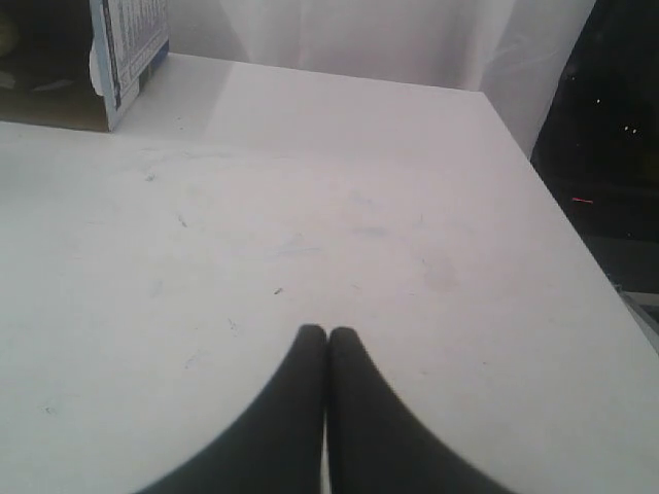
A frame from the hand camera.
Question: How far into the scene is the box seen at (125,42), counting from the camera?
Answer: 529 millimetres

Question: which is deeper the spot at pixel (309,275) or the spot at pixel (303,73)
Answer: The spot at pixel (303,73)

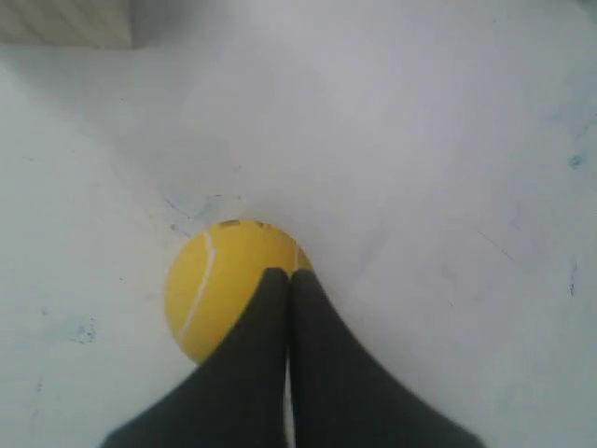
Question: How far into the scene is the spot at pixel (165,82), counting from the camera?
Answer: 214 millimetres

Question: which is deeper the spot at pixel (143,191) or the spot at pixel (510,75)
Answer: The spot at pixel (510,75)

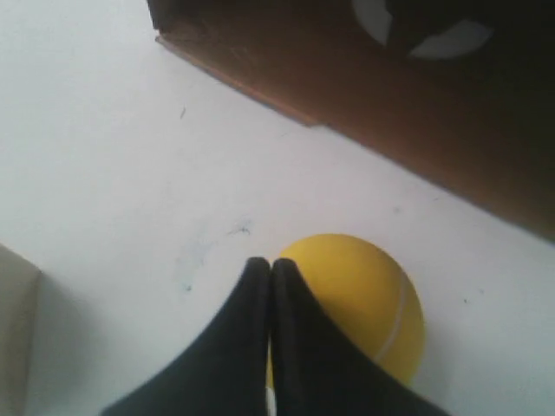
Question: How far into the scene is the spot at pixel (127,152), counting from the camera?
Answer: 217 millimetres

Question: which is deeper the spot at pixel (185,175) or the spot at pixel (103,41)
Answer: The spot at pixel (103,41)

